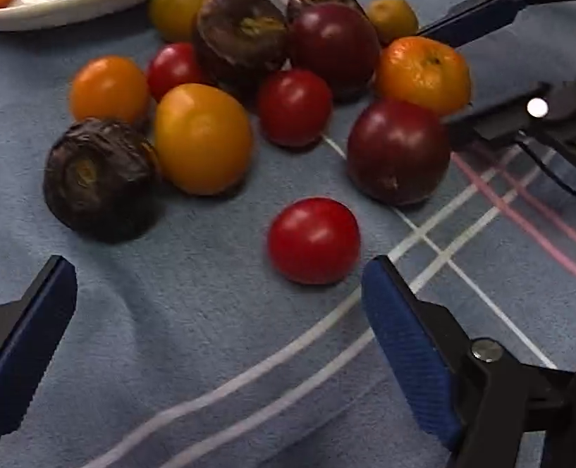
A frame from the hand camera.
From the viewpoint of this photo, the spot at column 517, row 330 is 138 mm away.
Seen from the camera, the spot at column 114, row 337 lies further off than the spot at column 58, row 297 by about 34 mm.
The 3D distance between the spot at column 427, row 271 and the spot at column 219, row 139 comes to 86 mm.
